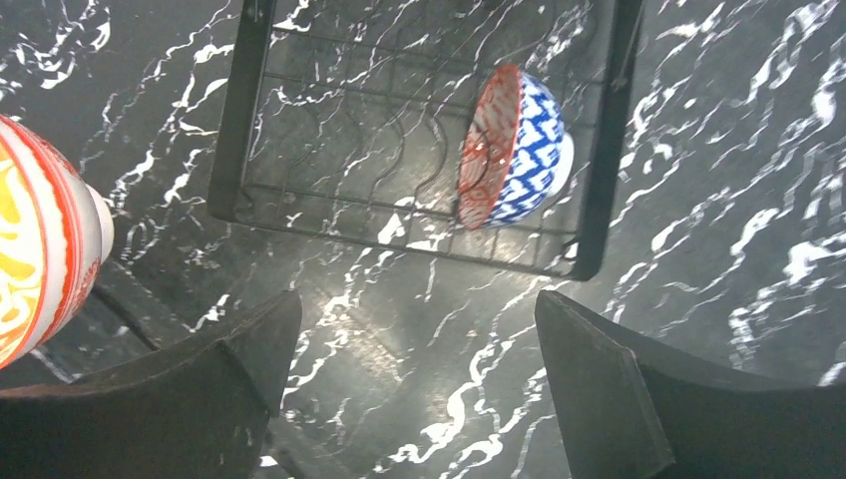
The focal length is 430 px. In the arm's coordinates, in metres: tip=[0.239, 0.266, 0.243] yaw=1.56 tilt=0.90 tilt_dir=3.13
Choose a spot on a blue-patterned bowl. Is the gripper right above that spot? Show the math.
Blue-patterned bowl: at (509, 172)
Going straight down, the gripper lands at: (410, 272)
Error right in the picture ≈ 0.060 m
Error up in the picture ≈ 0.064 m
Picture right, in the arm's axes = (cos(yaw), sin(yaw)) = (cos(1.56), sin(1.56)) = (0.011, 1.000)
Picture up, in the arm's axes = (-sin(yaw), cos(yaw)) = (-1.000, 0.011)
Move = error right × picture right + error up × picture up = 0.060 × (0.011, 1.000) + 0.064 × (-1.000, 0.011) = (-0.063, 0.061) m
Target = tip + move = (0.239, 0.266) + (-0.063, 0.061) = (0.176, 0.327) m
Length of the move = √((-0.063)² + 0.061²) = 0.088 m
Lined up (within 0.02 m)? 0.088 ≥ 0.02, so no
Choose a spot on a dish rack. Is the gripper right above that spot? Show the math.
Dish rack: at (359, 75)
Going straight down, the gripper lands at: (410, 272)
Error right in the picture ≈ -0.044 m
Error up in the picture ≈ 0.171 m
Picture right, in the arm's axes = (cos(yaw), sin(yaw)) = (cos(1.56), sin(1.56)) = (0.011, 1.000)
Picture up, in the arm's axes = (-sin(yaw), cos(yaw)) = (-1.000, 0.011)
Move = error right × picture right + error up × picture up = -0.044 × (0.011, 1.000) + 0.171 × (-1.000, 0.011) = (-0.171, -0.042) m
Target = tip + move = (0.239, 0.266) + (-0.171, -0.042) = (0.068, 0.224) m
Length of the move = √((-0.171)² + (-0.042)²) = 0.176 m
Lined up (within 0.02 m)? 0.176 ≥ 0.02, so no
